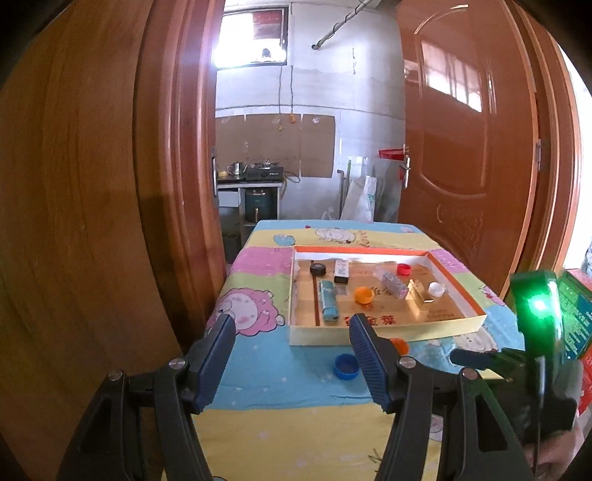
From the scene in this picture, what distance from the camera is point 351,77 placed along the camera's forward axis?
1.741m

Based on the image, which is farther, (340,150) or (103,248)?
(340,150)

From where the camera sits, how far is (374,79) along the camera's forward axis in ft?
5.698

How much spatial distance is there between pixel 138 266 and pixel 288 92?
7.716 feet

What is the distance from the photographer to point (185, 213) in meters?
0.256

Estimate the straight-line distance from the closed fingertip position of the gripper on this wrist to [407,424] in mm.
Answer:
92

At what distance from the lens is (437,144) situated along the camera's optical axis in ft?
2.583

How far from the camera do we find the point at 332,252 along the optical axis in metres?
0.451

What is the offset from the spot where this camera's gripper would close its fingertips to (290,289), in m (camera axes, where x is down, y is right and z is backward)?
(0.007, -0.005, -0.181)

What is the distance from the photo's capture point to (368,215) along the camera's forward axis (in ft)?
5.274

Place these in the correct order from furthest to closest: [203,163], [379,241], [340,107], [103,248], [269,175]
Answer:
[340,107], [269,175], [379,241], [203,163], [103,248]

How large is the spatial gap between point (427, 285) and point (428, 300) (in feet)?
0.261

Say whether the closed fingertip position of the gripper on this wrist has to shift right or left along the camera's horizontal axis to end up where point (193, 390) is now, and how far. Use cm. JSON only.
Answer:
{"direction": "left", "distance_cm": 3.5}

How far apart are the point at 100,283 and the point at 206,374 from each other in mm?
115

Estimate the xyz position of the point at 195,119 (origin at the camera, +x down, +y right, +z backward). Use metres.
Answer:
(-0.184, -0.131, -0.239)

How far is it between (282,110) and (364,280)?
84.96 inches

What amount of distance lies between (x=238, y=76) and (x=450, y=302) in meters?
2.546

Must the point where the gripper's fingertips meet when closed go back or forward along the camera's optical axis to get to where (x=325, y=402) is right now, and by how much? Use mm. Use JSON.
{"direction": "forward", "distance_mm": 59}

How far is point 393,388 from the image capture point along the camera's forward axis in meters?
0.064

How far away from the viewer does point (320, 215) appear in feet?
7.652

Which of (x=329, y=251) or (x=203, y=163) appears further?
(x=329, y=251)

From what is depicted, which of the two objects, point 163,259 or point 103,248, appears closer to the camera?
point 103,248

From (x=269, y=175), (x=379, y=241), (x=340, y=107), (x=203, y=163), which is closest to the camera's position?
(x=203, y=163)

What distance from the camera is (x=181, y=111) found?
0.669 feet

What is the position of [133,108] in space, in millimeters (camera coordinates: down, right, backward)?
(-177, -189, -172)

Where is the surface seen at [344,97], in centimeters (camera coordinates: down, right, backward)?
(-163.9, 51.0, -184.9)

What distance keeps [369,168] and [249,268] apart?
2190 millimetres
